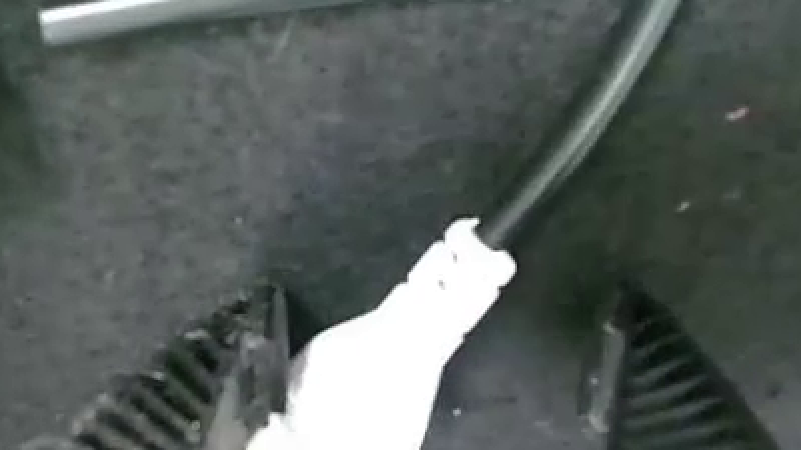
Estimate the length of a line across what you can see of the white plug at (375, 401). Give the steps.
Physical size ≈ 1.9 cm
Edges: (295, 361), (426, 427)
Size in the image = √((426 − 295)² + (427 − 361)²) = 147 px
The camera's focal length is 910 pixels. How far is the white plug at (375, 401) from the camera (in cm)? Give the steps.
Depth = focal length × physical size ÷ size in the image = 910 × 1.9 ÷ 147 = 11.8 cm
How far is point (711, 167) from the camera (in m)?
0.107
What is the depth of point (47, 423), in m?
0.129
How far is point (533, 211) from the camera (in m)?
0.110
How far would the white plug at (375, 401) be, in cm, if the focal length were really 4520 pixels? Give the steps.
Depth = focal length × physical size ÷ size in the image = 4520 × 1.9 ÷ 147 = 58.4 cm
